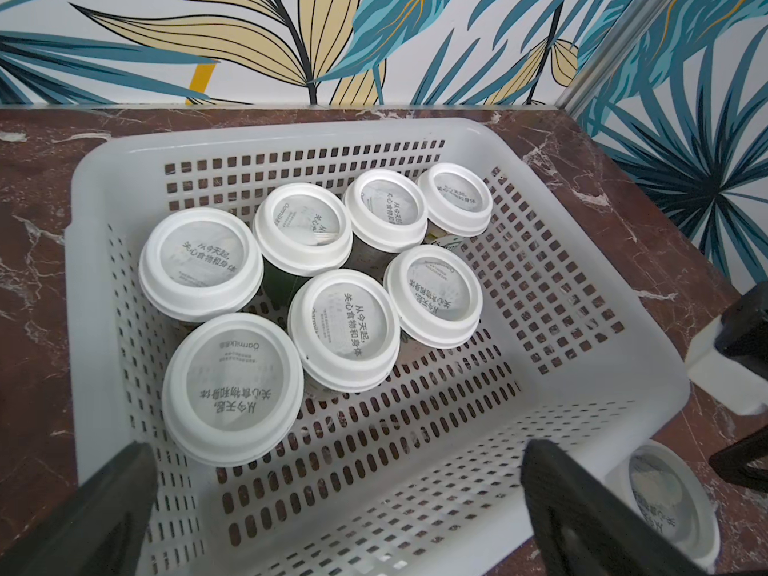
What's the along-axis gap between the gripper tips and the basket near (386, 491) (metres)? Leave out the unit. 0.095
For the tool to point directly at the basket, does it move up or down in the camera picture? down
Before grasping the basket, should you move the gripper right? Yes
